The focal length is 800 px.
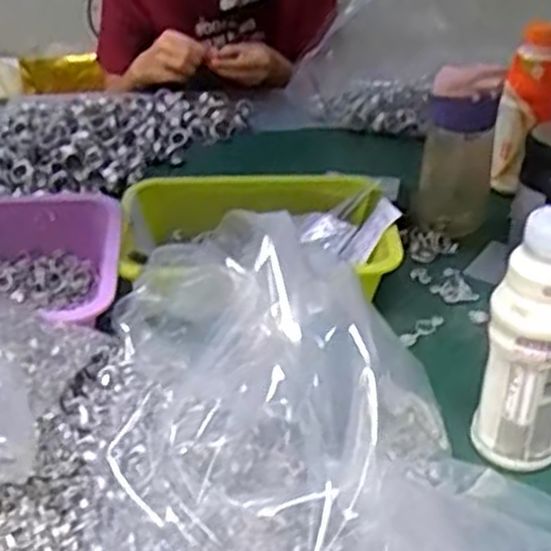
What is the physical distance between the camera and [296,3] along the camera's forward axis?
1.253 metres

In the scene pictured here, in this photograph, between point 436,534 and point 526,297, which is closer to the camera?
point 436,534

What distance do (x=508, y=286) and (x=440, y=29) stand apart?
2.506 feet

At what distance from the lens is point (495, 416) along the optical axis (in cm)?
57.6

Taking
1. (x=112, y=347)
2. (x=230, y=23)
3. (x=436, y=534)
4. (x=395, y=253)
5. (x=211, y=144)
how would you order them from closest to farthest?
(x=436, y=534) → (x=112, y=347) → (x=395, y=253) → (x=211, y=144) → (x=230, y=23)

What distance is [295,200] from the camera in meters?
0.826

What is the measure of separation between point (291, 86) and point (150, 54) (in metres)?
0.202

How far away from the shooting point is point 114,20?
52.63 inches

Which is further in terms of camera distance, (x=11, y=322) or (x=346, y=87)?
(x=346, y=87)

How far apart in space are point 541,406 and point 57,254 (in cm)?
47.2

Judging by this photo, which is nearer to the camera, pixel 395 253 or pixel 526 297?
pixel 526 297

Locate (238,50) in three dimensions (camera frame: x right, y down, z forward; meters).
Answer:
(-0.053, -0.317, 1.153)

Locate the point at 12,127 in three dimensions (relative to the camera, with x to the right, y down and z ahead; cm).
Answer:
(-33.3, -18.6, 101.7)

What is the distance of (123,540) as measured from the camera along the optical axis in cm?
48.1

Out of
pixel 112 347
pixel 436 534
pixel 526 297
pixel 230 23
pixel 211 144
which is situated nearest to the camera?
pixel 436 534

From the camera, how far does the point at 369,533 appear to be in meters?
0.465

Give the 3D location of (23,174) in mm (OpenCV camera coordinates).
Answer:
(-292, -117, 932)

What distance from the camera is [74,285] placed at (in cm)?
77.8

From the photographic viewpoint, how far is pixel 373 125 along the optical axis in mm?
1104

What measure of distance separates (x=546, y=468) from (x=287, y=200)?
371mm

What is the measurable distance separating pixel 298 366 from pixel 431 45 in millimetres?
948

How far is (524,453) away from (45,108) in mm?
781

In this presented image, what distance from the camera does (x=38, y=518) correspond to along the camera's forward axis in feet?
1.565
